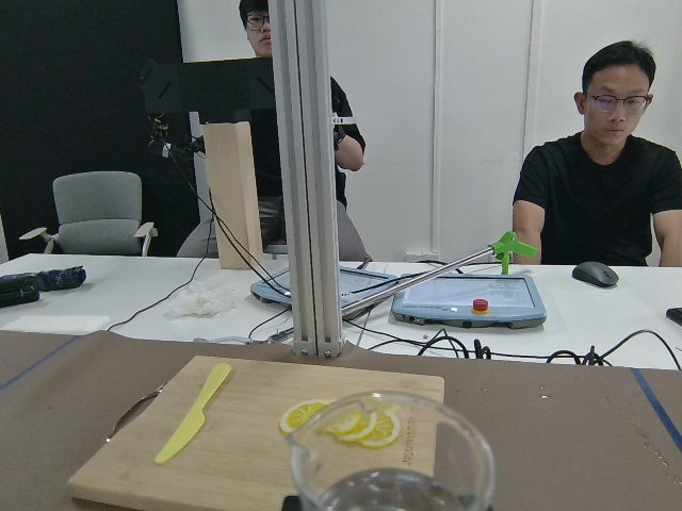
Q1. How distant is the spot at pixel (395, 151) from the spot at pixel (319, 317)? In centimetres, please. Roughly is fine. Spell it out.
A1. one hundred ninety-four centimetres

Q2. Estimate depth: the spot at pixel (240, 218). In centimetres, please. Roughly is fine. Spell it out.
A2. one hundred thirty-three centimetres

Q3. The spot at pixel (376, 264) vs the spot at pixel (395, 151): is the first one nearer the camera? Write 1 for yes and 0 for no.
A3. 1

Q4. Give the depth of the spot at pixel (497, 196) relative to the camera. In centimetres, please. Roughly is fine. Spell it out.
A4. two hundred forty-five centimetres

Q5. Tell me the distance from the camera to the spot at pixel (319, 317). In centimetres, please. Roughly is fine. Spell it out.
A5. sixty-five centimetres

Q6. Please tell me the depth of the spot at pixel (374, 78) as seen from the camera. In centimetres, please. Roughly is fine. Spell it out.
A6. two hundred thirty-eight centimetres

